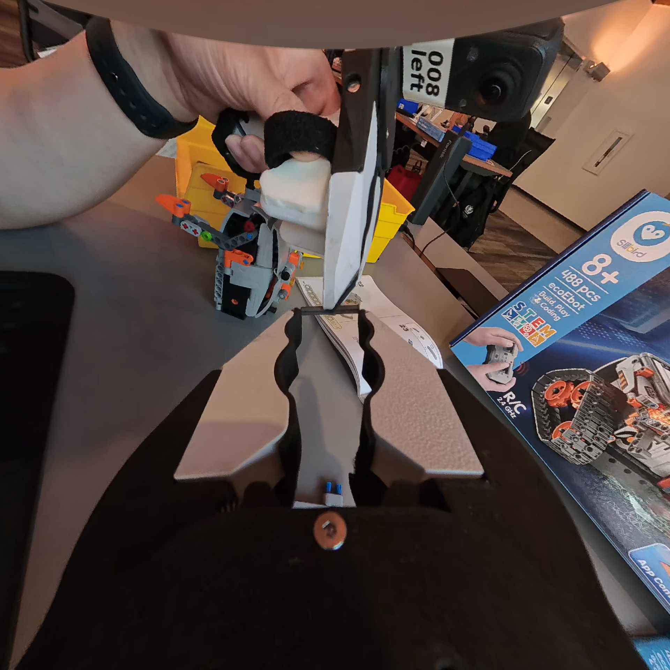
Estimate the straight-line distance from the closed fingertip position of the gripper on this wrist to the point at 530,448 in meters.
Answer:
0.285

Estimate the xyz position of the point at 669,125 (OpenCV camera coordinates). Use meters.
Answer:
(5.102, -3.197, 4.288)

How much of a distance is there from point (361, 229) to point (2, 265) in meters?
0.314

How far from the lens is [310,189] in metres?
0.145

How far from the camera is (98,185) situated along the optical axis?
0.764ft

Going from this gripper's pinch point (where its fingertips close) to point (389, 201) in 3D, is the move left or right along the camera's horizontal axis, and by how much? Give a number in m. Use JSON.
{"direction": "right", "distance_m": 0.087}

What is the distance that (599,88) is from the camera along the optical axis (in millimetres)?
4921

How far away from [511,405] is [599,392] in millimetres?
70

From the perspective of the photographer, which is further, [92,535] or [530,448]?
[530,448]

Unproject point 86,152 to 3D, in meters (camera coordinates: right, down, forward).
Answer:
(-0.184, -0.135, 0.208)

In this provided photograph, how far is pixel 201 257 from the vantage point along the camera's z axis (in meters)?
0.335

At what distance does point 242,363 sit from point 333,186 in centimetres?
9.4

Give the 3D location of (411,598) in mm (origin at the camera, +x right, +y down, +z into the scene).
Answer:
(12, 40, 43)

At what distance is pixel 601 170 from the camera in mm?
4936

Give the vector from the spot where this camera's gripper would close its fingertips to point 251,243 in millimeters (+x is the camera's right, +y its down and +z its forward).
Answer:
(-67, -61, 77)

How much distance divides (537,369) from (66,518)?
1.243 feet

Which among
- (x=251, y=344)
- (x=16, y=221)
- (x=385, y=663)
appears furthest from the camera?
(x=16, y=221)

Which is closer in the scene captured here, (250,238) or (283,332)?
(283,332)

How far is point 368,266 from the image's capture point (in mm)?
456

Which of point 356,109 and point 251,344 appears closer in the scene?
point 251,344

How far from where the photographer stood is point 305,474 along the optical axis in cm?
21.2

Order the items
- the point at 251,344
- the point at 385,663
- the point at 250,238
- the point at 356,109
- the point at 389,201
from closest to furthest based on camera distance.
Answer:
the point at 385,663
the point at 251,344
the point at 356,109
the point at 250,238
the point at 389,201

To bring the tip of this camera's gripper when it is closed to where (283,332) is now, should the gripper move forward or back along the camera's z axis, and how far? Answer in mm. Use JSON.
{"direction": "back", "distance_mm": 41}

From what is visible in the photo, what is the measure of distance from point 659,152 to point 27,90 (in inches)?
285.49

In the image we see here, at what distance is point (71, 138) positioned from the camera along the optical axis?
0.656 ft

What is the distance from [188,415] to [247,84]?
0.174 metres

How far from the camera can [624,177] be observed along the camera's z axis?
470.3cm
